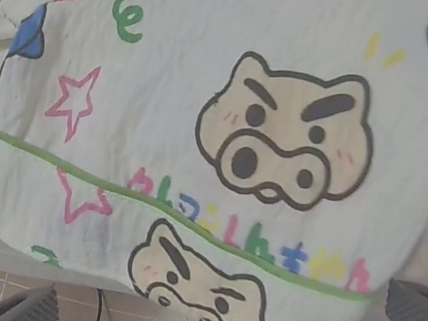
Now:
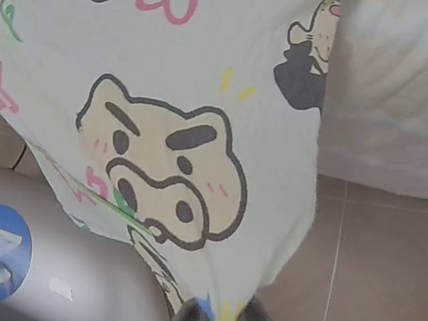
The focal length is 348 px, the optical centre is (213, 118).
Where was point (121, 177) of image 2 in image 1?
moved
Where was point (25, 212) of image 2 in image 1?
out of view
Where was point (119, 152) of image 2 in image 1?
moved
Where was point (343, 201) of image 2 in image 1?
out of view
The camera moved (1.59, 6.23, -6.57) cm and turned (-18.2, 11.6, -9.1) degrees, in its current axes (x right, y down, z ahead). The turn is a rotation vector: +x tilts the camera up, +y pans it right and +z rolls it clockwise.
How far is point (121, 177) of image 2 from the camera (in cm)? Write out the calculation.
Same point in image 1: it moved, so can't triangulate
Estimated depth ≈ 9.1 cm
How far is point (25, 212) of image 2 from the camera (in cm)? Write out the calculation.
Same point in image 1: out of view, so can't triangulate
Estimated depth ≈ 31.2 cm
